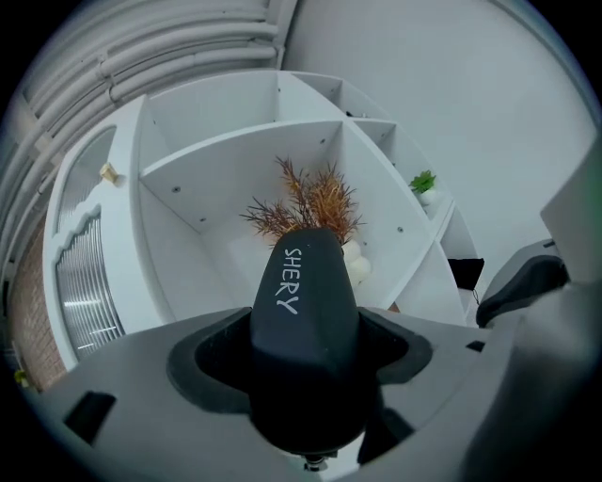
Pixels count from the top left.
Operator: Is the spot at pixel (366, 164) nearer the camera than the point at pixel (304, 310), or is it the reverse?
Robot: point at pixel (304, 310)
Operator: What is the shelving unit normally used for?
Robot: Storing and displaying items
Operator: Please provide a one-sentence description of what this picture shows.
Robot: A wide-angle view from a gripper shows a black part lettered "SHERY" in front of a white shelving unit that holds a dried brown plant and a small green plant.
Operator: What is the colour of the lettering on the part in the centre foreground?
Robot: White
